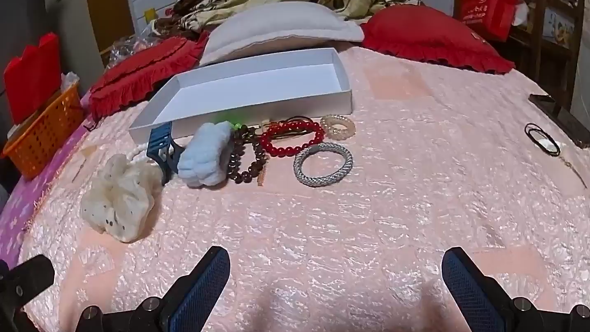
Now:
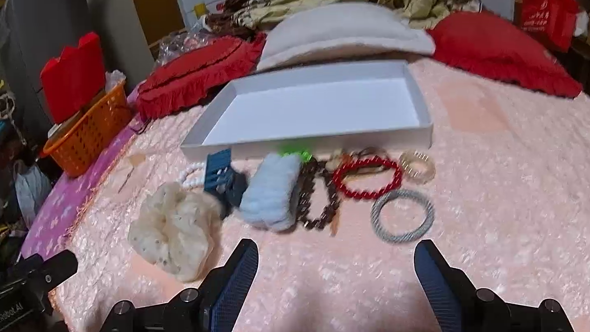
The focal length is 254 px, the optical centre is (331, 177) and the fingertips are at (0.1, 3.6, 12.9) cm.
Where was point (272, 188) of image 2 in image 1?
[204, 146]
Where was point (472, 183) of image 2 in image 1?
[392, 136]
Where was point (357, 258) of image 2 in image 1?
[281, 201]
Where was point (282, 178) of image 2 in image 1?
[214, 138]
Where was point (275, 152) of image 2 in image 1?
[210, 122]
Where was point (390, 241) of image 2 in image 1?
[312, 185]
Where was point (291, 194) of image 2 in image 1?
[221, 151]
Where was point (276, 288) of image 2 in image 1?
[208, 233]
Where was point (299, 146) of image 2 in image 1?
[232, 115]
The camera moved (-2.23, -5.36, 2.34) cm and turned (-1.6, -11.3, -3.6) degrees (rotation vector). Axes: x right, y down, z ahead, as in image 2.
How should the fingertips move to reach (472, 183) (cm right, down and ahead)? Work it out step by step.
In image 1: (392, 136)
Lens distortion: significant, but it mostly cancels in the depth
Without the rotation = (392, 136) rotated by (1.6, 11.3, 3.6) degrees = (452, 131)
Shift in y = 131 - 183 = -52 px
Pixels from centre = 131 - 177 = -46 px
Depth = (focal length * move down - pixels from centre * move ahead) / shift = (254 * (-5.36) - (-46) * 2.34) / (-52) = (-1361.44 - (-107.64)) / (-52) = -1253.8 / (-52) = 24.1 cm
Right of the camera ≈ 15.1 cm
Down from the camera ≈ 0.6 cm
From the fingertips = (right, down, depth) - fingertips = (15.1, 0.6, 24.1) - (0.1, 3.6, 12.9) = (15.0, -3.0, 11.2) cm
Between the fingers? no
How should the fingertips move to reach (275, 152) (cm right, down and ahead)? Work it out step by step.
In image 1: (210, 122)
Lens distortion: too large to triangulate
Depth by eye ≈ 30.2 cm
Right of the camera = (x - centre x) * depth / focal length = (275 - 331) * 30.2 / 254 = -6.7 cm
Down from the camera = (y - centre y) * depth / focal length = (152 - 177) * 30.2 / 254 = -3.0 cm
From the fingertips = (right, down, depth) - fingertips = (-6.7, -3.0, 30.2) - (0.1, 3.6, 12.9) = (-6.8, -6.6, 17.3) cm
Between the fingers? no
